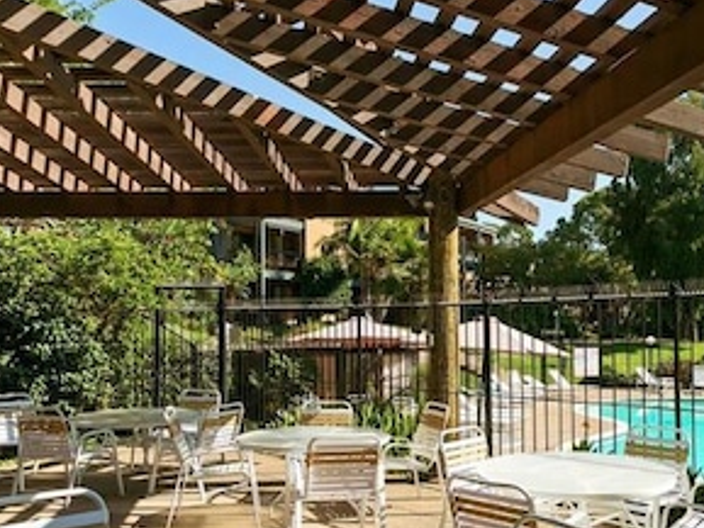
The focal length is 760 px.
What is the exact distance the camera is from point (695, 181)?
29.8 metres

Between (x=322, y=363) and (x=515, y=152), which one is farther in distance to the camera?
(x=322, y=363)

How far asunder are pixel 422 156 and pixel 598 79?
2991mm

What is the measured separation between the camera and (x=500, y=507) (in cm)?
311

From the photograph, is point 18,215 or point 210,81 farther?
point 18,215

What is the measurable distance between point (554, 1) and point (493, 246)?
99.1 ft

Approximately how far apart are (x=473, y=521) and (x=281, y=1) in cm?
278

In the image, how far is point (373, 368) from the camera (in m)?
13.5

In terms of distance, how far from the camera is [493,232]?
2791cm

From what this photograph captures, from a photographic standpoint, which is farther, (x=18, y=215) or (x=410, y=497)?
(x=18, y=215)

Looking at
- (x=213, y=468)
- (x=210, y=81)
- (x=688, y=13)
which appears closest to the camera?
(x=688, y=13)

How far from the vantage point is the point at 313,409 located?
699 centimetres

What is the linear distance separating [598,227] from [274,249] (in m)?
14.8

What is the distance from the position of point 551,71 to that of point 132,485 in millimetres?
5454

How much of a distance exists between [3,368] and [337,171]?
17.8ft

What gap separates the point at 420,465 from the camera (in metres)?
5.84

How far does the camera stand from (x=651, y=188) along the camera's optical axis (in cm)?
3069

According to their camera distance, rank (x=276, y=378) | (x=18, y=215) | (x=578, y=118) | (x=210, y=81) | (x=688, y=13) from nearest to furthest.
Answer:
(x=688, y=13) < (x=578, y=118) < (x=210, y=81) < (x=18, y=215) < (x=276, y=378)

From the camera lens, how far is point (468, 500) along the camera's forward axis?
3218 millimetres

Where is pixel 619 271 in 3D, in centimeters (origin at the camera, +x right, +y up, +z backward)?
(1149, -29, -3115)

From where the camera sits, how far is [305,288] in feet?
90.3

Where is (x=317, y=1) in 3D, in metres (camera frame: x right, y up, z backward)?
(-0.14, 1.34, -4.13)

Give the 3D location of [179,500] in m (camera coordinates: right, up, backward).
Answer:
(-1.35, -1.91, -6.25)
